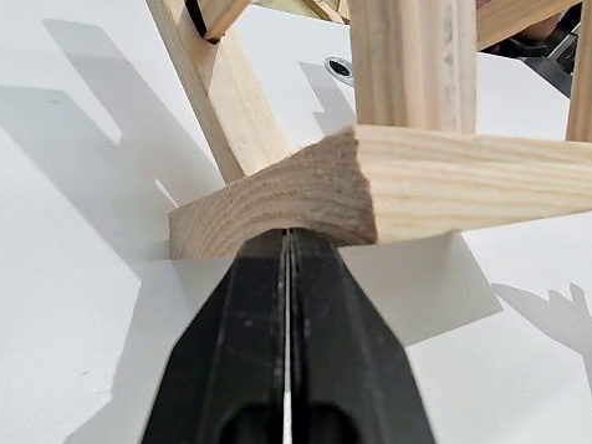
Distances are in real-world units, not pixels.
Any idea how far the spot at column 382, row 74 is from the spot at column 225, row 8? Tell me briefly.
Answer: roughly 91 millimetres
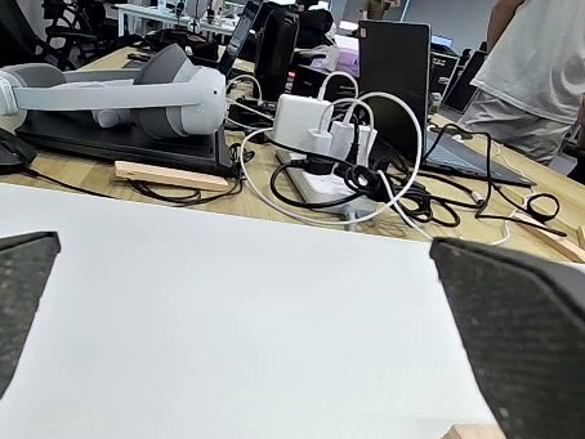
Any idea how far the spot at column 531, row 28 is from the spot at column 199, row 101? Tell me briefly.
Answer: roughly 1306 millimetres
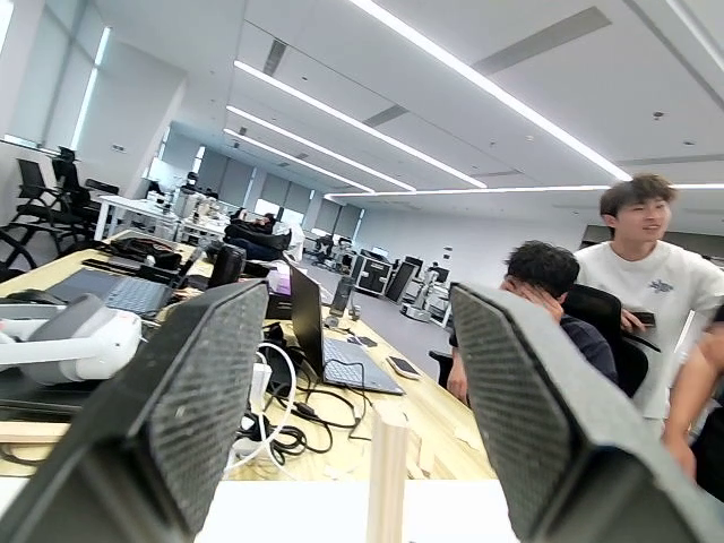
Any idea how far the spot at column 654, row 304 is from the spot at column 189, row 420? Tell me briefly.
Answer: roughly 1516 millimetres
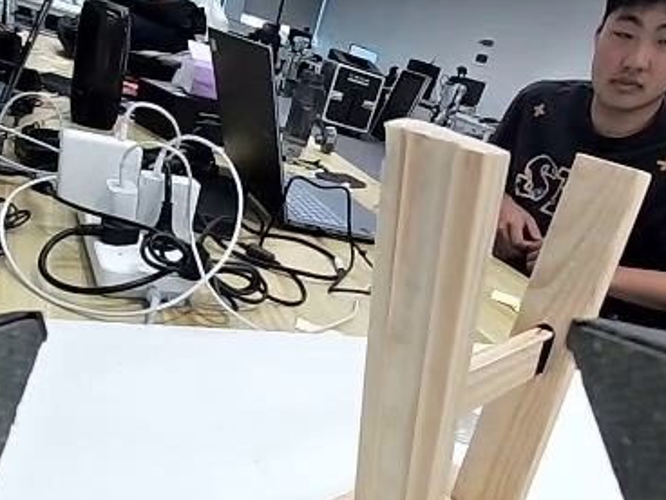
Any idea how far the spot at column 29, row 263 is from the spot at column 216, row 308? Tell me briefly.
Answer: roughly 172 millimetres
